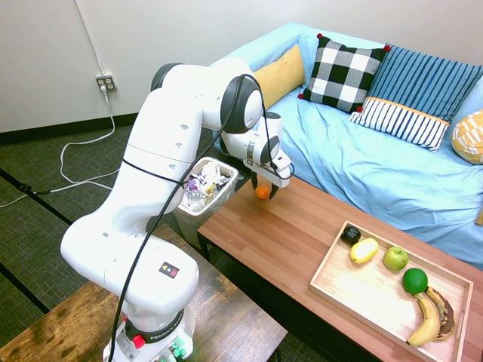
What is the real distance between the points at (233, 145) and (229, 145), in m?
0.012
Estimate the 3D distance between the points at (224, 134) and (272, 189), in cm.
34.6
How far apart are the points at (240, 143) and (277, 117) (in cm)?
14.8
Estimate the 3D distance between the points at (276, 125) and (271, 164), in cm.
14.3
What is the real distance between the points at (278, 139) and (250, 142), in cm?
9.2
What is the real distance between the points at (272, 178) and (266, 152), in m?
0.192
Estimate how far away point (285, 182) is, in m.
1.059
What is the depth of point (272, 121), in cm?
94.0
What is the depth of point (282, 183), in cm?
105.0
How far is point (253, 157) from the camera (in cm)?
92.6
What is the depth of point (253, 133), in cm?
93.2
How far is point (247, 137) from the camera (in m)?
0.924
